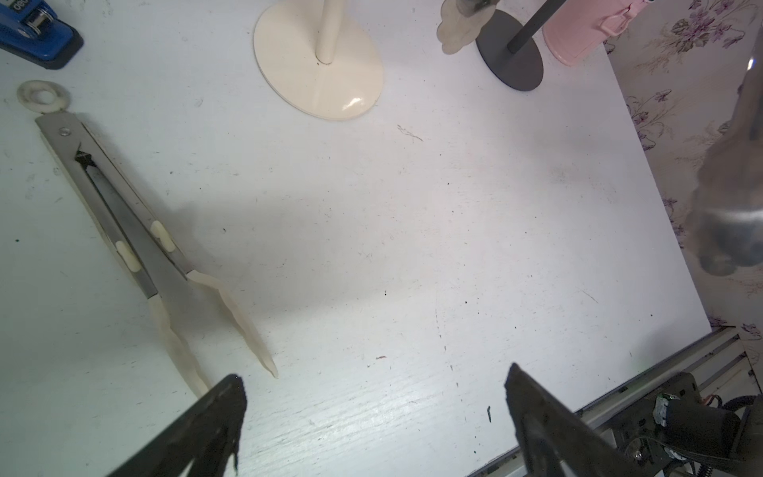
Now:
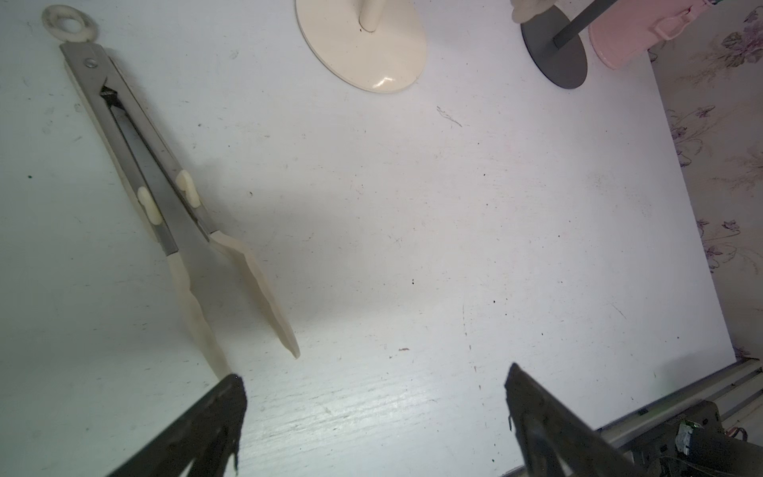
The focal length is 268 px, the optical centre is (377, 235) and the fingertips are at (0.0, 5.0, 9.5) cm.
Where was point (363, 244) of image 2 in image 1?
[334, 264]
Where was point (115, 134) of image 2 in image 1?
[91, 193]
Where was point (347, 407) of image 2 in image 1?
[330, 417]
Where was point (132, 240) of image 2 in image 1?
[115, 286]
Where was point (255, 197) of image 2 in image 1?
[228, 233]
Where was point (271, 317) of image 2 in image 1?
[250, 344]
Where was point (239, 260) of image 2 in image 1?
[214, 294]
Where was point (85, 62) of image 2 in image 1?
[59, 131]
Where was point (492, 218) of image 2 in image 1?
[459, 224]
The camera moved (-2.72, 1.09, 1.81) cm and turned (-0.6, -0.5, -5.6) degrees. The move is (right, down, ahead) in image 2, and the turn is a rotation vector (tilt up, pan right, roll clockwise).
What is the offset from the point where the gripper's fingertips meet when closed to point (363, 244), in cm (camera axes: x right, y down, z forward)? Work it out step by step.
Same point in image 1: (334, 264)
Lens distortion: small
With the camera's turn undone = (334, 264) rotated by (0.6, 0.5, 5.6) degrees = (334, 257)
Shift in x = 334 - 363 = -29 px
Pixels from centre = 334 - 377 = -43 px
Depth = (focal length * move right - pixels from centre * move ahead) / shift = (268 * (-2.72) - (-43) * 1.81) / (-29) = (-728.96 - (-77.83)) / (-29) = -651.13 / (-29) = 22.5 cm
Right of the camera = (x - centre x) * depth / focal length = (363 - 377) * 22.5 / 268 = -1.2 cm
Down from the camera = (y - centre y) * depth / focal length = (244 - 235) * 22.5 / 268 = 0.8 cm
From the fingertips = (right, down, depth) - fingertips = (-1.2, 0.8, 22.5) - (0.0, 5.0, 9.5) = (-1.2, -4.2, 13.0) cm
Between the fingers? no
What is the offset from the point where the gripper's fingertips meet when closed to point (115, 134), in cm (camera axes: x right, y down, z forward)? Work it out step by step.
Same point in image 1: (91, 193)
Lens distortion: small, but non-square pixels can throw off triangulation
Depth by eye: about 16.1 cm
Right of the camera: about -15.8 cm
Down from the camera: about -5.7 cm
From the fingertips = (right, down, depth) - fingertips = (-15.8, -5.7, 16.1) - (0.0, 5.0, 9.5) = (-15.8, -10.7, 6.6) cm
Between the fingers? no
